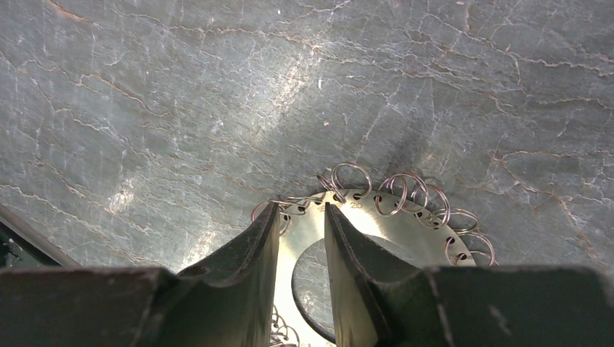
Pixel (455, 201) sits 16.4 centimetres from the camera.
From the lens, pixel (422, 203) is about 16.9 centimetres away.
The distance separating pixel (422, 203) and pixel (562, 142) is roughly 6.9 centimetres.
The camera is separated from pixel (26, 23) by 20.7 centimetres.
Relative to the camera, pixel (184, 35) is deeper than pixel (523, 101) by 3.6 centimetres.
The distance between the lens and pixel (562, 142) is 14.4 centimetres.
